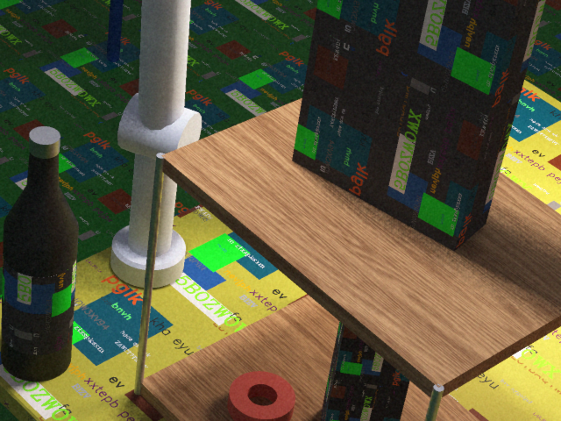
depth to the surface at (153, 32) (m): 1.6
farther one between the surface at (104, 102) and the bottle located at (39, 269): surface at (104, 102)
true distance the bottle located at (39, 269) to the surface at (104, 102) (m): 1.7
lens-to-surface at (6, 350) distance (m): 1.7
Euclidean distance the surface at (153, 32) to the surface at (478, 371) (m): 0.5
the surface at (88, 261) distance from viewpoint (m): 1.8
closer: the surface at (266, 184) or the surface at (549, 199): surface at (266, 184)
